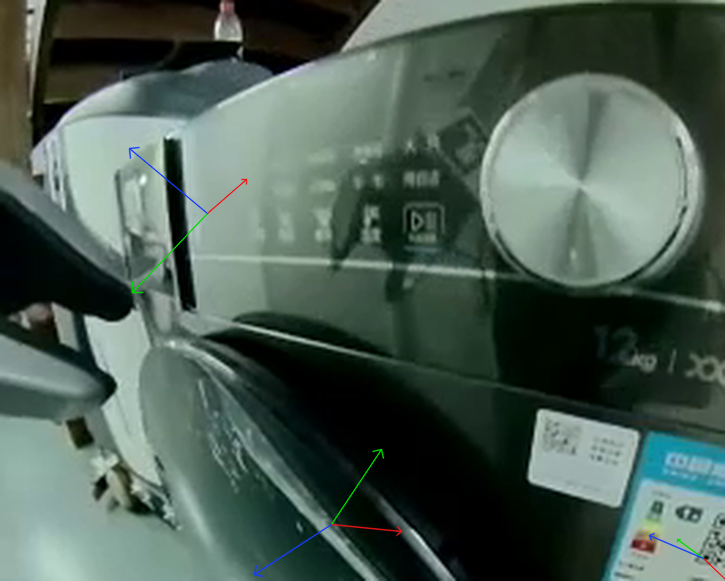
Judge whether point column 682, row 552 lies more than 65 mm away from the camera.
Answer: yes
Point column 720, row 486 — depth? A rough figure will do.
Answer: 103 mm
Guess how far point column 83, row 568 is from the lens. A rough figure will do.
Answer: 1001 mm
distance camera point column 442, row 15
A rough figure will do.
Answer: 1688 mm
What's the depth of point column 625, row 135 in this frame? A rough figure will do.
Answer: 107 mm
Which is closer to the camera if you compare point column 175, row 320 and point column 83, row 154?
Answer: point column 175, row 320
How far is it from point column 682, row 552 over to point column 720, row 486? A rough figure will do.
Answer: 35 mm
